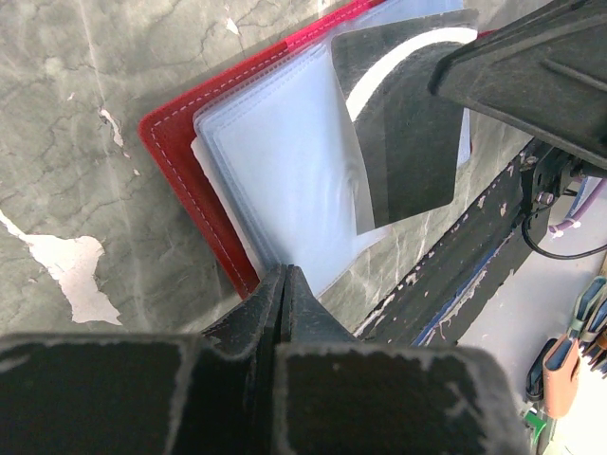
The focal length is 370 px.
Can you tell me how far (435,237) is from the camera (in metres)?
0.237

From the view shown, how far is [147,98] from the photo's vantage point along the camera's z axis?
0.351 feet

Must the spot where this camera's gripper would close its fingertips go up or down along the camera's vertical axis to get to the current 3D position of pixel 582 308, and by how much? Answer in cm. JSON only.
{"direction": "down", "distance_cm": 10.7}

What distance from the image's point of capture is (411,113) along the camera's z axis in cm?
14.9

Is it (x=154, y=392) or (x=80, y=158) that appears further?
(x=80, y=158)

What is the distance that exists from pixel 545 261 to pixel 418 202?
0.321 m

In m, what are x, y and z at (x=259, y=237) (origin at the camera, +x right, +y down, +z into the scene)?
(-0.015, 0.003, 0.133)

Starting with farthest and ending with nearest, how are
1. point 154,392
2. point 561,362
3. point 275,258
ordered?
point 561,362 > point 275,258 > point 154,392

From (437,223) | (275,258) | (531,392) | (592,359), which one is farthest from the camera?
(592,359)

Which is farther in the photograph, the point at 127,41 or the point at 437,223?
the point at 437,223

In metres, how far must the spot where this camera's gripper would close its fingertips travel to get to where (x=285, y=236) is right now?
0.020

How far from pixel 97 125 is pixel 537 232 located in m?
0.365

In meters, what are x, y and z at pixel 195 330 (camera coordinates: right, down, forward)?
(-0.041, 0.039, 0.143)

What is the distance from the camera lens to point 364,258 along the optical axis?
19.6cm

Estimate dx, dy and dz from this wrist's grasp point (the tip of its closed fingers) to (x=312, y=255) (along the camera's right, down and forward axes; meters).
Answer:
(0.003, -0.008, 0.006)

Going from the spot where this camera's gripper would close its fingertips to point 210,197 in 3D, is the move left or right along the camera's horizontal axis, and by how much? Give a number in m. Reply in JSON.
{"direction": "left", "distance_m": 0.031}

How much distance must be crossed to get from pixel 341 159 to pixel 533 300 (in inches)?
15.44

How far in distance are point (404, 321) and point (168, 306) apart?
0.535 feet

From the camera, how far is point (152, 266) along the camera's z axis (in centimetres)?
12.4

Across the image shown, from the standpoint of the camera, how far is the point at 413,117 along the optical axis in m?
0.150

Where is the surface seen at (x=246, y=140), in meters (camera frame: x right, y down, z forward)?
(-0.018, -0.028, 0.116)

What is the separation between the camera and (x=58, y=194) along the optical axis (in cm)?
10.0

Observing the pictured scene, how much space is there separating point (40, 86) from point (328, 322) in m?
0.092

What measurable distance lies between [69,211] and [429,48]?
13.3cm

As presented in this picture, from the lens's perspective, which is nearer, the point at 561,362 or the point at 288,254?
the point at 288,254

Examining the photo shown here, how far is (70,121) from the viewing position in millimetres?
97

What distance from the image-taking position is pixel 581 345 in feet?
1.954
